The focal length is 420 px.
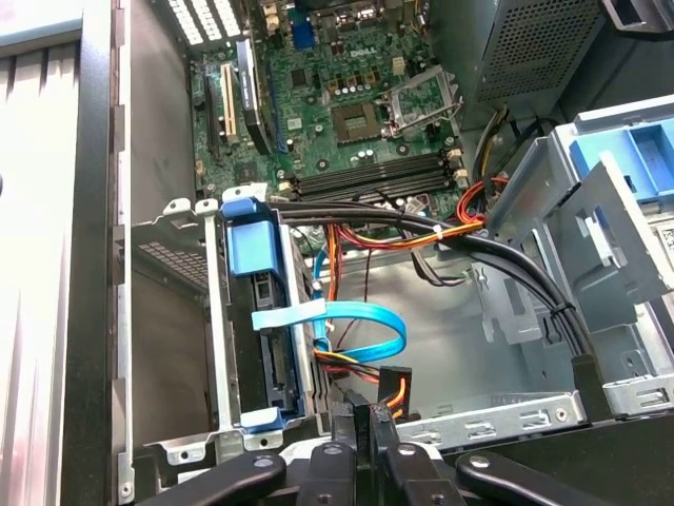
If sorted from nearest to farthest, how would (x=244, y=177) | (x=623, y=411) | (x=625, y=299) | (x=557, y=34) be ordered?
(x=623, y=411) → (x=625, y=299) → (x=557, y=34) → (x=244, y=177)

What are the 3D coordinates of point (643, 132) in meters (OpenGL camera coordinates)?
(0.150, 0.061, -0.202)

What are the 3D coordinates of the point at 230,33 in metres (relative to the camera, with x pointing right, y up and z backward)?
(-0.111, 0.232, -0.428)

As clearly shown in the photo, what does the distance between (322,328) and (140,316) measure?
114mm

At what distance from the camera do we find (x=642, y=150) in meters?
0.200

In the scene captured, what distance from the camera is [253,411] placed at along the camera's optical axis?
0.604 feet

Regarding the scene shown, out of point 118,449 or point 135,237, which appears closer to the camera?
point 118,449

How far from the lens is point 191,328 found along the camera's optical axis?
1.079 ft

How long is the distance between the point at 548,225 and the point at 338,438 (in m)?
0.183

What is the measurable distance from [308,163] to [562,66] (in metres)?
0.226

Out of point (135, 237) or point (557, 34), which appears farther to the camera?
point (557, 34)

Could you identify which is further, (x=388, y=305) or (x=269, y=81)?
(x=269, y=81)

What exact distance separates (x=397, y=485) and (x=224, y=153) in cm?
35.8

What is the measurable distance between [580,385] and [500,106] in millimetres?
276

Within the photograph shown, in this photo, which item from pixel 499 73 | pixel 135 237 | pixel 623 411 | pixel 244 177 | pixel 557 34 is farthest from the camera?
pixel 244 177

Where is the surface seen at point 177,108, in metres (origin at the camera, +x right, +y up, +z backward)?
(-0.150, 0.140, -0.390)

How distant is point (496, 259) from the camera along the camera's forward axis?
0.249 meters

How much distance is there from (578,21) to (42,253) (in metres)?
0.499

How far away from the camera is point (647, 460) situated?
0.506ft

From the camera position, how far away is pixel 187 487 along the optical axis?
0.094 meters

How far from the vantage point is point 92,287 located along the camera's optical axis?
196 mm

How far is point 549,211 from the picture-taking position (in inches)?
9.27

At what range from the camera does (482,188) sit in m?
0.337
